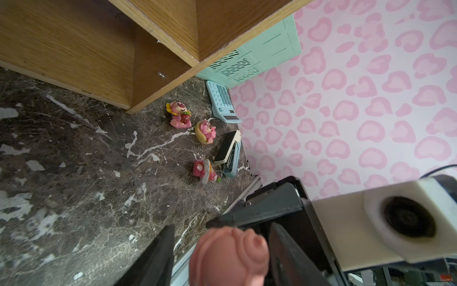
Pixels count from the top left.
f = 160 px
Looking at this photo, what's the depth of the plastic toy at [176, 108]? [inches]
13.7 inches from the camera.

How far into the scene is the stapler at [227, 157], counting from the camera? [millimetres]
Depth: 456 millimetres.

